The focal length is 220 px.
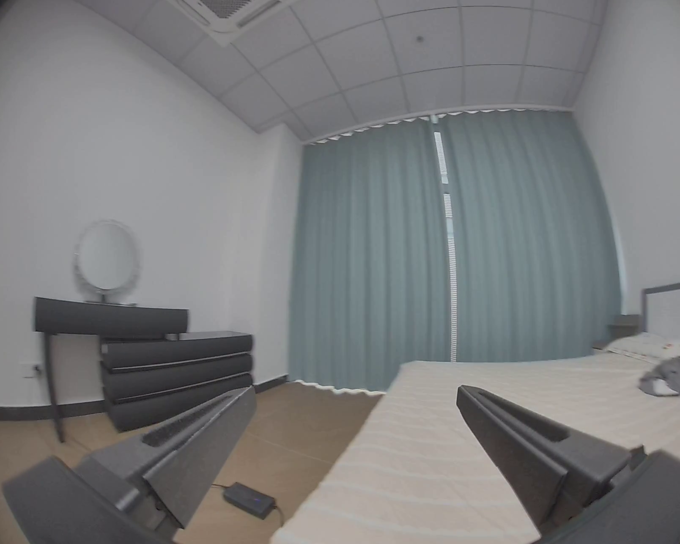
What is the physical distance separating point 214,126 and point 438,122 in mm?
2364

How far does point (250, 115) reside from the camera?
2167 mm

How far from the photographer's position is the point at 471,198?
1766 millimetres

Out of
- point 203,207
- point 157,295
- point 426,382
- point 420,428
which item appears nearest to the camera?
point 420,428

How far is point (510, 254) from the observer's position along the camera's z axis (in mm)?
1560

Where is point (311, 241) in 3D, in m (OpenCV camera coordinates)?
(-0.317, -0.336, 2.399)

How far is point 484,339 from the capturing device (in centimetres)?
154.1

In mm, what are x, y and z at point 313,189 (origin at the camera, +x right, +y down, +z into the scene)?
(-323, -978, 2531)

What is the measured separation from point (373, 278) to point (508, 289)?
1.203 meters

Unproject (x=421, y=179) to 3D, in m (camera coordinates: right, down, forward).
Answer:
(0.786, -0.912, 1.995)

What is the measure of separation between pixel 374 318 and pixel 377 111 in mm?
2233

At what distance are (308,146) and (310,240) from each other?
1362mm

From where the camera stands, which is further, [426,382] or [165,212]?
[165,212]

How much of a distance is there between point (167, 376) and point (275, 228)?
1636 millimetres

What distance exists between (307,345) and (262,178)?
1.849 m

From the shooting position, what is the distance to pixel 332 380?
6.689 ft

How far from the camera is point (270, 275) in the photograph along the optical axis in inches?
84.63

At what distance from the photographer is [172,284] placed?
154.7 cm

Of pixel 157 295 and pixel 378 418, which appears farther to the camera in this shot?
pixel 157 295

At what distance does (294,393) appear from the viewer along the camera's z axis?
1.905 meters

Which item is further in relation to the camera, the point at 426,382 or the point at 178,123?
the point at 178,123

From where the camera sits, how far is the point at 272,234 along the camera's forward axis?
7.218ft

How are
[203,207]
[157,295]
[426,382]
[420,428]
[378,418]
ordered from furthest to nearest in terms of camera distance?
1. [203,207]
2. [157,295]
3. [426,382]
4. [378,418]
5. [420,428]
